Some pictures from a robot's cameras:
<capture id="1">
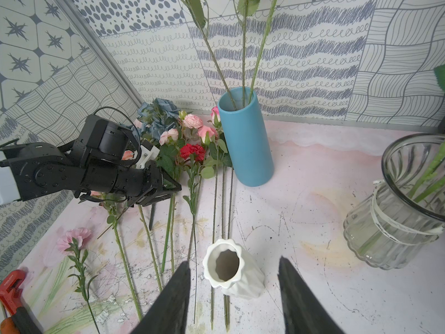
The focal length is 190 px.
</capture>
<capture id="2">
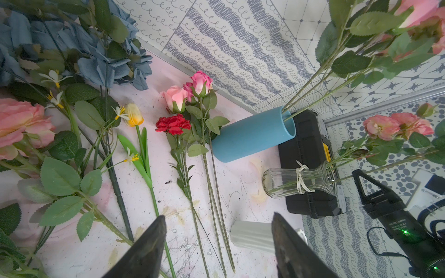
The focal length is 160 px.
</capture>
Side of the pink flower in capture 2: right.
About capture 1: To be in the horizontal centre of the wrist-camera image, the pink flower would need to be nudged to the right.
